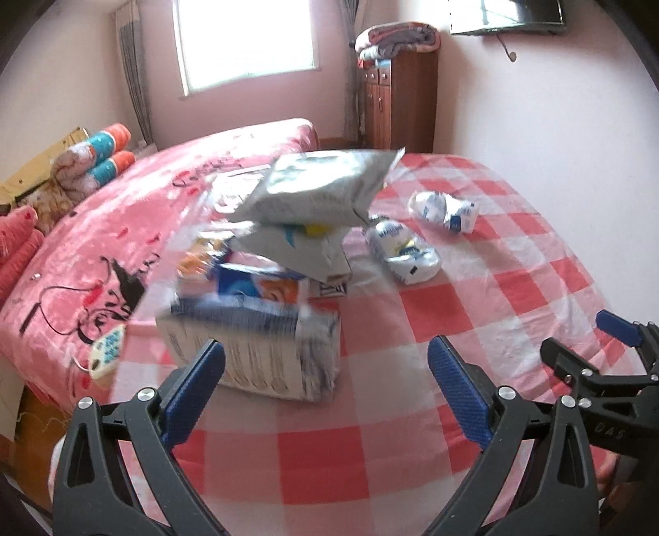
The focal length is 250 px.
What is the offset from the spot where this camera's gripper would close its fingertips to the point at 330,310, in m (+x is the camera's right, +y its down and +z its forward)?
(0.005, 0.001, 0.089)

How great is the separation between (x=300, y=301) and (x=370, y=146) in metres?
2.21

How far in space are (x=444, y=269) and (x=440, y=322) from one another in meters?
0.07

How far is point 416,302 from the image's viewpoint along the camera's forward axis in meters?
0.22

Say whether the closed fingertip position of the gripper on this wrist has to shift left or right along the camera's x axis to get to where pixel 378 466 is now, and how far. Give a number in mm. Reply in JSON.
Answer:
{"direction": "right", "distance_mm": 35}

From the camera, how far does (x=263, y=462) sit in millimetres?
130

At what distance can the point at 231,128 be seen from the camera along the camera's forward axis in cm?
222.3

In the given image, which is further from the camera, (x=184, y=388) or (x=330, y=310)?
(x=330, y=310)

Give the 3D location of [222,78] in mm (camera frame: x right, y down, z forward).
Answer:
(-1090, -2014, 1947)

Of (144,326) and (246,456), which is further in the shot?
(144,326)

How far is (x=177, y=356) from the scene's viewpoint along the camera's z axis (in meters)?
0.16

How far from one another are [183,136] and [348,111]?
71.10 inches

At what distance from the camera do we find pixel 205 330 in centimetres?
14.5

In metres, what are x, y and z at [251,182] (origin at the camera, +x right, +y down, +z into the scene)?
(-0.132, -0.154, 0.419)

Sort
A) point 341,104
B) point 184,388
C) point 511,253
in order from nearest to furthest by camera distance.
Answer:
point 184,388, point 511,253, point 341,104

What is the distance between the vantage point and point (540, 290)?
0.21 m

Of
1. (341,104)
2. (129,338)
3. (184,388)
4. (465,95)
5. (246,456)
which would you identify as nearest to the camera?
(184,388)

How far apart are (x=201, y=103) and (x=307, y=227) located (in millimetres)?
2788

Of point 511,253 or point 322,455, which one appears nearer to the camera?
point 322,455

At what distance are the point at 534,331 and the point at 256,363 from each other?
0.807 feet

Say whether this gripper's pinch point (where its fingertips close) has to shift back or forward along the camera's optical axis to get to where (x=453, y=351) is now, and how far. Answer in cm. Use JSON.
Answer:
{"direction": "back", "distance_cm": 3.9}

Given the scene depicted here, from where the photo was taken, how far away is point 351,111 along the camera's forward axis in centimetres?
214.5

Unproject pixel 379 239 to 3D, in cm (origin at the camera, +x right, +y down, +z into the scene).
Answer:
(5.5, -3.0, 25.5)

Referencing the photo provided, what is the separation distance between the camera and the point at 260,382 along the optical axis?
0.501 feet

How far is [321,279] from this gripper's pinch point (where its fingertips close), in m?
0.07

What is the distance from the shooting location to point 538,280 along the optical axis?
217 millimetres

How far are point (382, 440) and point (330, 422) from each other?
38mm
